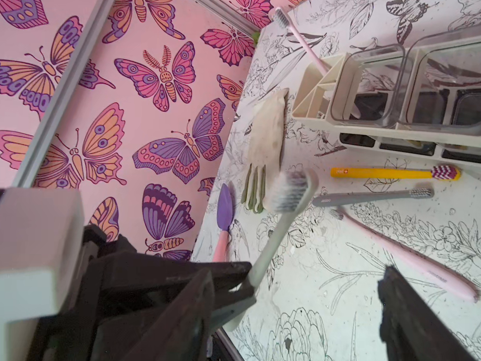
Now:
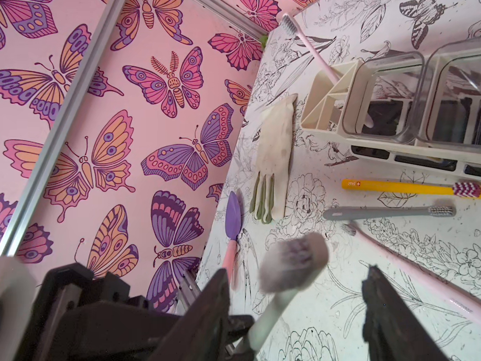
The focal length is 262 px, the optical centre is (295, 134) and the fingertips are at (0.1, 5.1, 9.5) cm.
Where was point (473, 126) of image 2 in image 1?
[450, 115]
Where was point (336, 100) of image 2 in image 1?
[325, 91]
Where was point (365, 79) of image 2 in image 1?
[352, 71]
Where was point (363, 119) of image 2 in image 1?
[350, 108]
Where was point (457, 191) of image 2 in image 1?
[434, 174]
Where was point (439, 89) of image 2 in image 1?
[419, 79]
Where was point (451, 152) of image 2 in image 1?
[428, 134]
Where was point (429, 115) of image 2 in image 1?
[409, 101]
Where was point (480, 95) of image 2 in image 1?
[457, 87]
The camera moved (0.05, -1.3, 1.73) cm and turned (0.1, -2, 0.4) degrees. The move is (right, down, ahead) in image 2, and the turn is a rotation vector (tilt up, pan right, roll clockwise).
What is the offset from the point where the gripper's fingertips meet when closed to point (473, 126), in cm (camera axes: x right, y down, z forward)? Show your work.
Same point in image 1: (450, 115)
Lens distortion: small
Corrected for the turn = (450, 115) rotated by (-0.1, 2, -0.4) degrees = (462, 114)
Disparity in y = 114 - 126 = -12 px
Pixels from centre = 114 - 134 = -20 px
Depth = (focal length * move down - pixels from centre * move ahead) / disparity = (262 * (-1.3) - (-20) * 1.73) / (-12) = (-340.6 - (-34.6)) / (-12) = -306 / (-12) = 25.5 cm
Right of the camera = (x - centre x) * depth / focal length = (473 - 295) * 25.5 / 262 = 17.3 cm
Down from the camera = (y - centre y) * depth / focal length = (126 - 134) * 25.5 / 262 = -0.8 cm
Offset = (right, down, depth) - fingertips = (17.3, -0.8, 25.5) - (0.1, 5.1, 9.5) = (17.2, -5.9, 16.0) cm
Would closing now pinch that exact spot? no
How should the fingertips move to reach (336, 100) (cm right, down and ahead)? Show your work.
Same point in image 1: (325, 91)
Lens distortion: small, but non-square pixels can throw off triangulation
Depth by eye ≈ 29.7 cm
Right of the camera ≈ 4.7 cm
Down from the camera ≈ -3.6 cm
Offset = (right, down, depth) - fingertips = (4.7, -3.6, 29.7) - (0.1, 5.1, 9.5) = (4.6, -8.7, 20.2) cm
Would closing now pinch that exact spot? no
